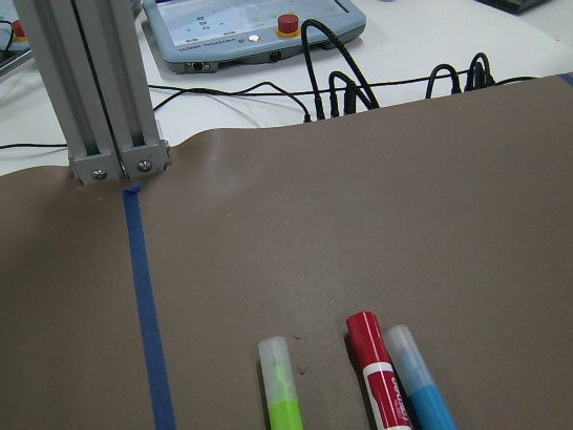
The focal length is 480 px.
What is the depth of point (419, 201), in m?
0.336
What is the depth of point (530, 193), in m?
0.336
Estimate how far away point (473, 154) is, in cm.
36.4
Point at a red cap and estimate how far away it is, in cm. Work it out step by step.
Location: (366, 341)
Endpoints: (358, 313), (373, 362)
Apparent size = sqrt((373 - 358)**2 + (362 - 313)**2) = 51 px
Real size ~ 2.9 cm
Depth = focal length * real size / apparent size = 480 * 2.9 / 51 = 27.3 cm
